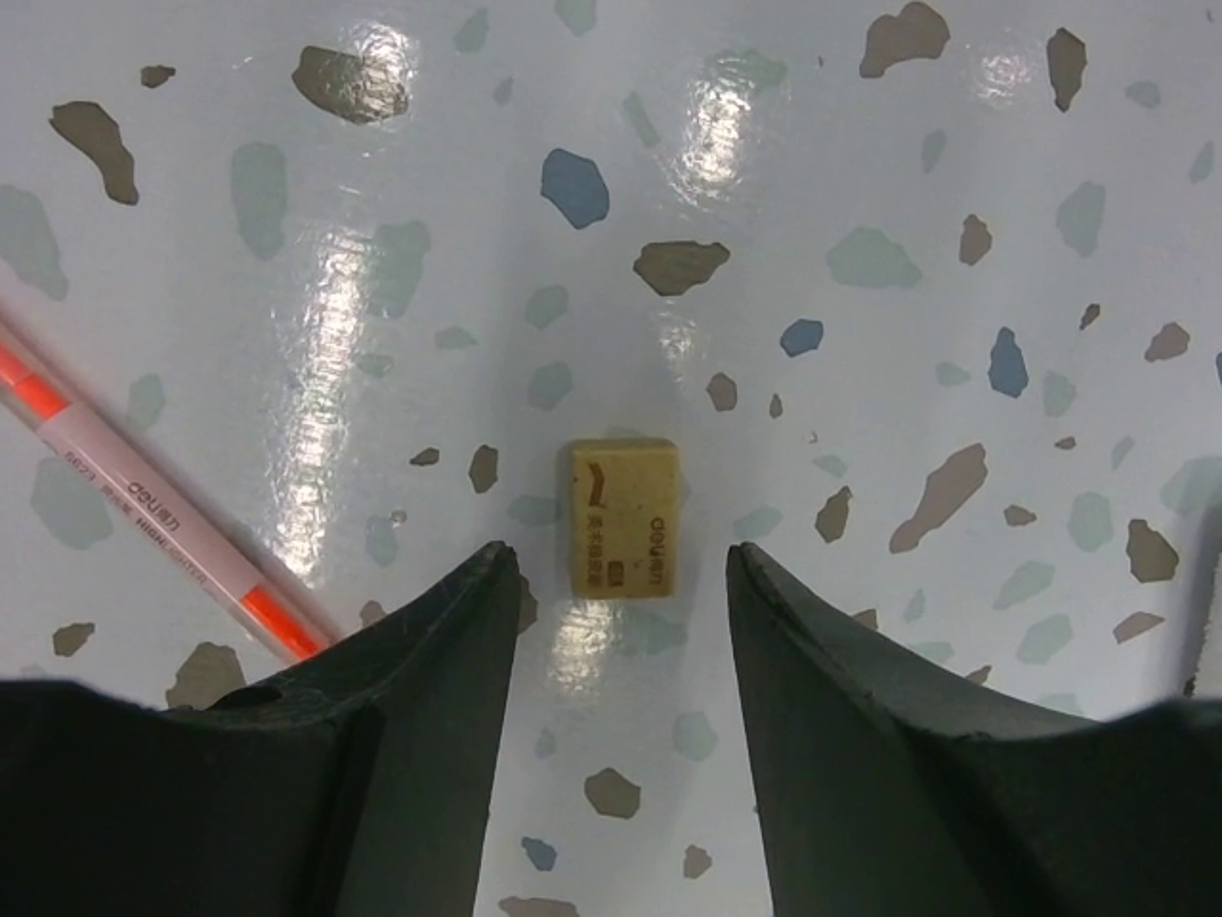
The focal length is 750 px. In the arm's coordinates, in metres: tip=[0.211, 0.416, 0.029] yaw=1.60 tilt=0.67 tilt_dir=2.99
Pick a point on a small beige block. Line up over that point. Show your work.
Small beige block: pixel (625, 478)
Where the gripper would land: (615, 550)
Error right in the image ≈ 0.001 m
Error up in the image ≈ 0.016 m
Image right, in the arm's axes = (cos(yaw), sin(yaw)) = (cos(1.60), sin(1.60)) = (-0.029, 1.000)
Image up, in the arm's axes = (-sin(yaw), cos(yaw)) = (-1.000, -0.029)
Move = error right · image right + error up · image up = 0.001 · (-0.029, 1.000) + 0.016 · (-1.000, -0.029) = (-0.016, 0.001) m
New position = tip + move = (0.211, 0.416) + (-0.016, 0.001) = (0.195, 0.417) m
Distance to move = √((-0.016)² + 0.001²) = 0.016 m
Lined up before moving (within 0.02 m)? 0.016 < 0.02, so yes
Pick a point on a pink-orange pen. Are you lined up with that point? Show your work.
Pink-orange pen: pixel (65, 425)
Where the gripper would land: (615, 550)
Error right in the image ≈ -0.105 m
Error up in the image ≈ 0.028 m
Image right, in the arm's axes = (cos(yaw), sin(yaw)) = (cos(1.60), sin(1.60)) = (-0.029, 1.000)
Image up, in the arm's axes = (-sin(yaw), cos(yaw)) = (-1.000, -0.029)
Move = error right · image right + error up · image up = -0.105 · (-0.029, 1.000) + 0.028 · (-1.000, -0.029) = (-0.025, -0.106) m
New position = tip + move = (0.211, 0.416) + (-0.025, -0.106) = (0.186, 0.310) m
Distance to move = √((-0.025)² + (-0.106)²) = 0.109 m
Lined up (within 0.02 m)? 0.109 ≥ 0.02, so no
